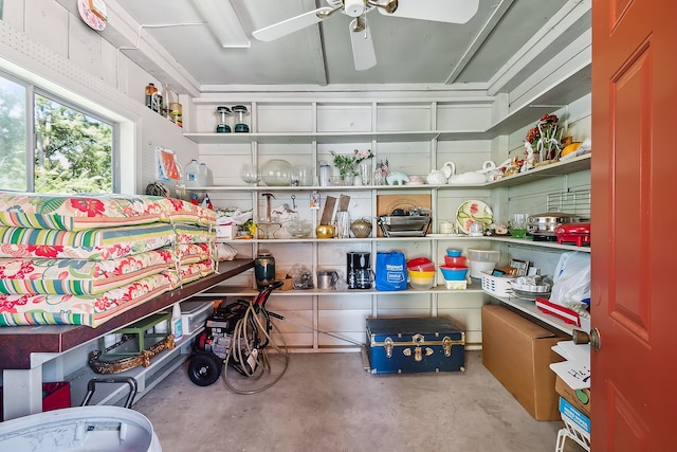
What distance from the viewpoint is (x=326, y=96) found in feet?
9.08

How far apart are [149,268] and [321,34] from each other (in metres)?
1.88

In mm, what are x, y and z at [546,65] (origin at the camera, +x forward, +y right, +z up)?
(2174, 1650, 1276)

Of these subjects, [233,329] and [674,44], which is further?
[233,329]

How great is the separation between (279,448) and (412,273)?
1677mm

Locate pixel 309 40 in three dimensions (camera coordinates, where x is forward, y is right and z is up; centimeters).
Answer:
(201, -21, 136)

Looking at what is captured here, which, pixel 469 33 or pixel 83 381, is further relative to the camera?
pixel 469 33

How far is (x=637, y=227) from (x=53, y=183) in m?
2.53

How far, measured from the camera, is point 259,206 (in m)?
2.83

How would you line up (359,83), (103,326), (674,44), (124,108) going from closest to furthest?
(674,44), (103,326), (124,108), (359,83)

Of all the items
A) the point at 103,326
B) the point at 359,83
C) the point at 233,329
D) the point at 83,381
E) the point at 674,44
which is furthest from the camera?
the point at 359,83

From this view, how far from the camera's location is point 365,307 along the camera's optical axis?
2.85 meters

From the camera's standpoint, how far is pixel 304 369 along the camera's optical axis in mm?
2406

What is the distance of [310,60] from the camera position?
2.31 m

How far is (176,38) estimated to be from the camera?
2.04m

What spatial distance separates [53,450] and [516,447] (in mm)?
2153

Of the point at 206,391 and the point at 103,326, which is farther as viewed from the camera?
the point at 206,391

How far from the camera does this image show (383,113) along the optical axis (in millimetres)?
2840

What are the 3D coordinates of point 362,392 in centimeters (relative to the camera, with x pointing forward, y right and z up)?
(209, 18, -127)

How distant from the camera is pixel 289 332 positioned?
2.82 metres

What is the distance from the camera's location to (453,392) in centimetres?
210

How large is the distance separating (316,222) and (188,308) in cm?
135

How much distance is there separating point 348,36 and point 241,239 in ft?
6.21
